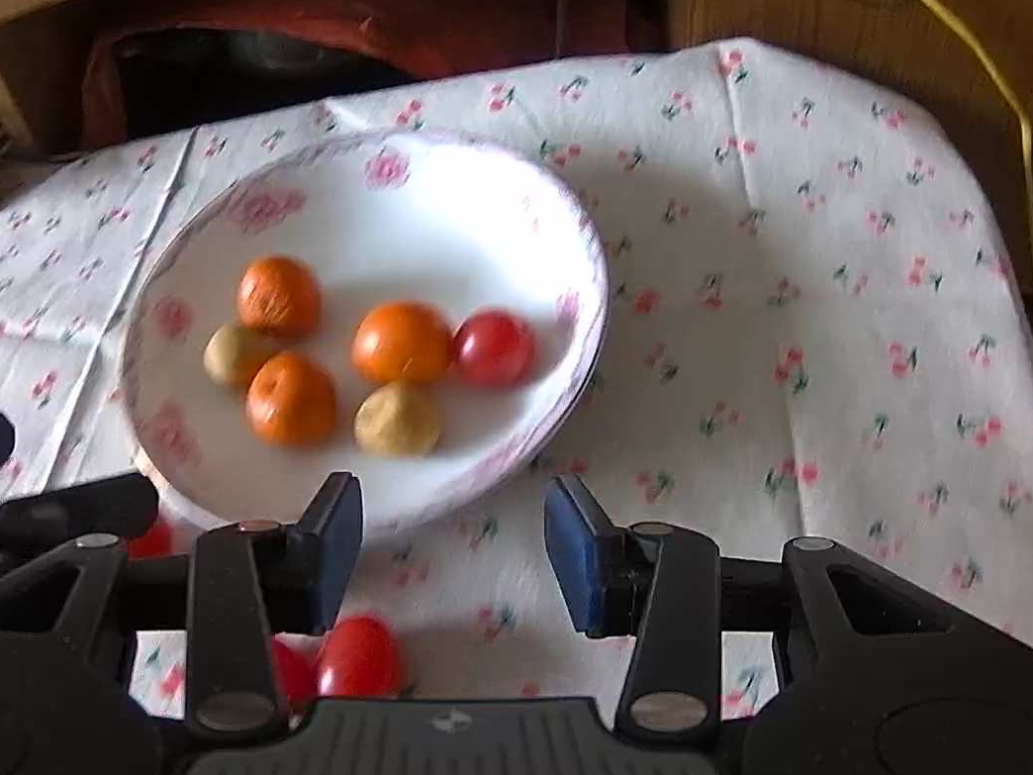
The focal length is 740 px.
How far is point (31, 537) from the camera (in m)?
0.126
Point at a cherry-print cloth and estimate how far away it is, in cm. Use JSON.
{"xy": [816, 359], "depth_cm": 25.0}
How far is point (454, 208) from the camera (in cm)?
30.7
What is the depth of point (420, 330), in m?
0.250
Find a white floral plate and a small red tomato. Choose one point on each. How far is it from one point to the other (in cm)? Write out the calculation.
White floral plate: at (447, 221), depth ≈ 30.8 cm
Small red tomato: at (497, 345), depth ≈ 24.5 cm
Gap in the image plane ≈ 5.3 cm
Depth gap = 30.8 - 24.5 = 6.3 cm
Total distance = √(gap in the image plane² + depth gap²) = √(5.3² + 6.3²) = 8.2 cm
